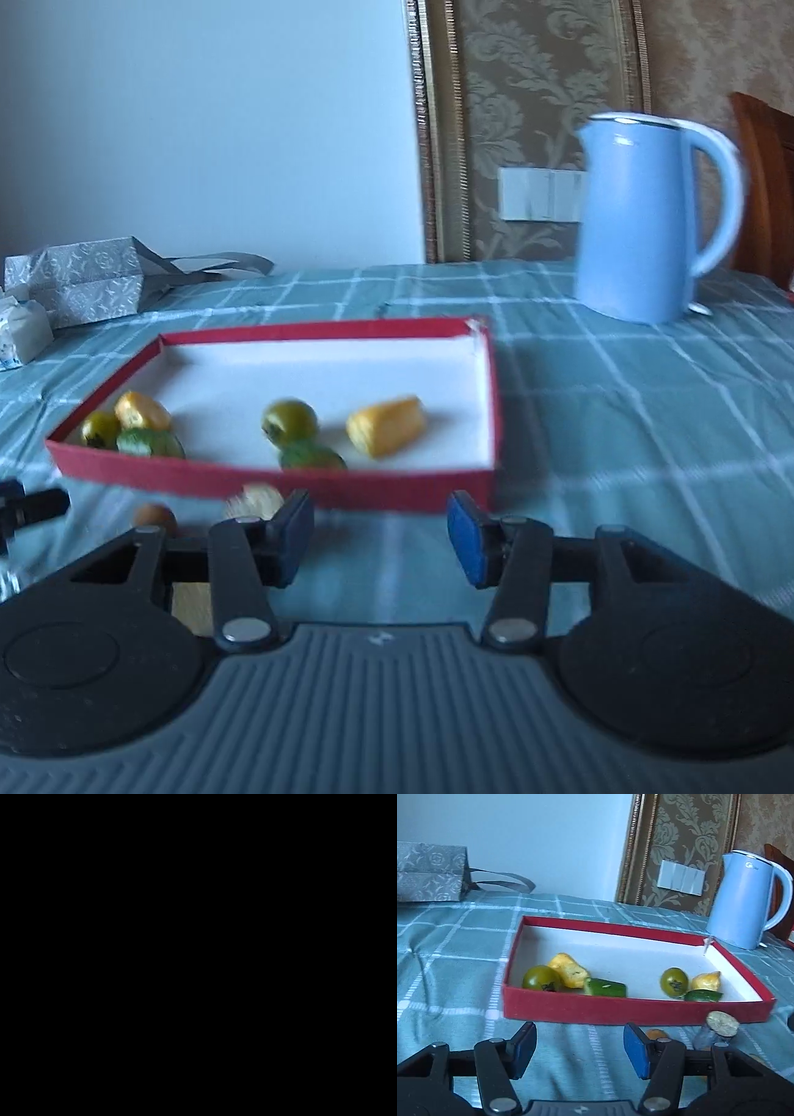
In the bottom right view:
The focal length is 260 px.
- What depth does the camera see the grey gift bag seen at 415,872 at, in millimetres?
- 424 millimetres.
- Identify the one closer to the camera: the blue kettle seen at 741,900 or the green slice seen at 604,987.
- The green slice.
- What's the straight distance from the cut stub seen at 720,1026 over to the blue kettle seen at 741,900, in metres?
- 0.457 metres.
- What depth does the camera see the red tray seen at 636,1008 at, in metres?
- 0.223 metres.
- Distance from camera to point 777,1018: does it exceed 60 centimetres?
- No.
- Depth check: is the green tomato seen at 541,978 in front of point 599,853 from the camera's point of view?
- Yes.
